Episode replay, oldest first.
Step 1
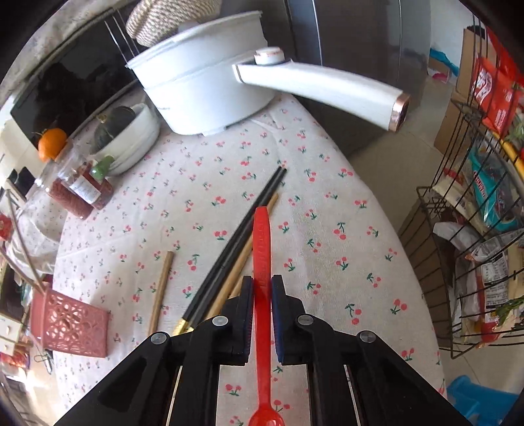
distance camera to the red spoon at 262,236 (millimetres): 131
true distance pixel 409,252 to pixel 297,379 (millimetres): 371
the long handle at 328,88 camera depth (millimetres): 145
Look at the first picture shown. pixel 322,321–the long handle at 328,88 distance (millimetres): 186
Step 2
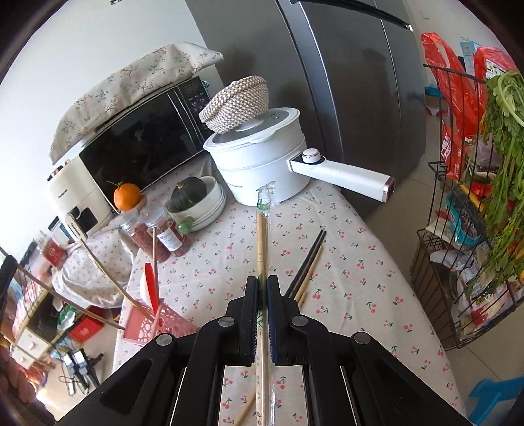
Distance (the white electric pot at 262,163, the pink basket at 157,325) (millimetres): 336
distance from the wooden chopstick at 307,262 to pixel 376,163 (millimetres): 497
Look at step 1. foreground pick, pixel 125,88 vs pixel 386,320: pixel 386,320
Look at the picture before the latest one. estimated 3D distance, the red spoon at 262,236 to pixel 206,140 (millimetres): 241
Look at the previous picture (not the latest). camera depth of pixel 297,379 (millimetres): 127
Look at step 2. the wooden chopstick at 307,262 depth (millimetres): 337
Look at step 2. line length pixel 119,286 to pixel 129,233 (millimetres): 184
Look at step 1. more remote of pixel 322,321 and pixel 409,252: pixel 409,252
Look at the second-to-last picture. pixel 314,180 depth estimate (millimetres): 215
